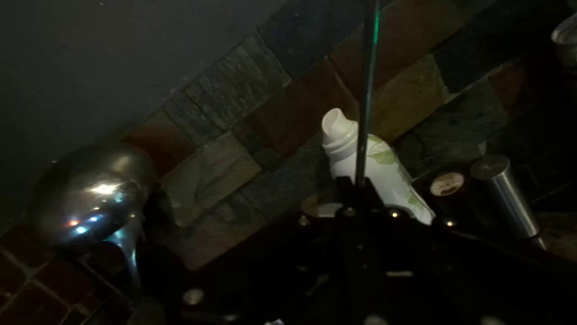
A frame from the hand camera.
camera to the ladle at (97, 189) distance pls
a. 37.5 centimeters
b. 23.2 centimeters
b.

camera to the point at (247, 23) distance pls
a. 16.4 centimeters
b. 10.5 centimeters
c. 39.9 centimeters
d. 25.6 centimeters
d.

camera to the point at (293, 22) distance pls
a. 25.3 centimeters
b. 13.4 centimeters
a.

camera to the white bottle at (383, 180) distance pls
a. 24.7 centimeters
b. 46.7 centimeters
a.

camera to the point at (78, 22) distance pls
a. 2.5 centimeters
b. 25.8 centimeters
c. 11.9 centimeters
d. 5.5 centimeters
b.

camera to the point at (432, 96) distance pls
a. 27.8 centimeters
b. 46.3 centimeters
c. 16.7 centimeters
a.

